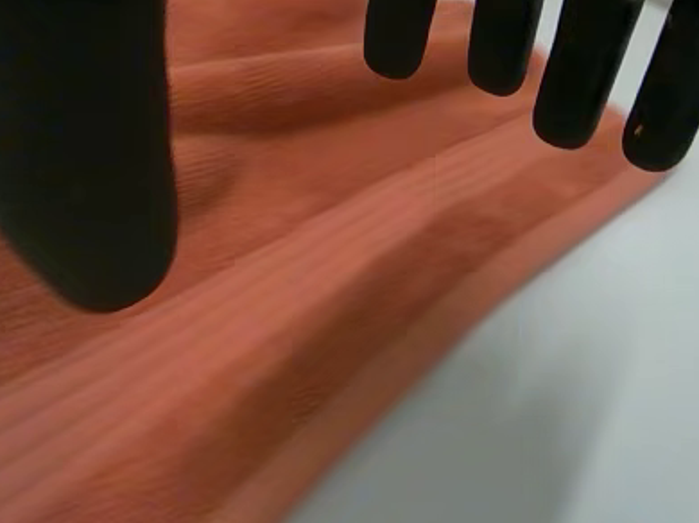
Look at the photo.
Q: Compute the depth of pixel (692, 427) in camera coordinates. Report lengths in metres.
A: 0.27 metres
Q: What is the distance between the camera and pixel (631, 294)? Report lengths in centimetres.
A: 32 centimetres
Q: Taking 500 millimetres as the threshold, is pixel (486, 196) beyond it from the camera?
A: no
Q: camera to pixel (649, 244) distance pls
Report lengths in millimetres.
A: 345 millimetres
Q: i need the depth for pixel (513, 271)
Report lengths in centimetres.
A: 31 centimetres
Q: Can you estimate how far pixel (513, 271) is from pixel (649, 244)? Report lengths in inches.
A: 4 inches
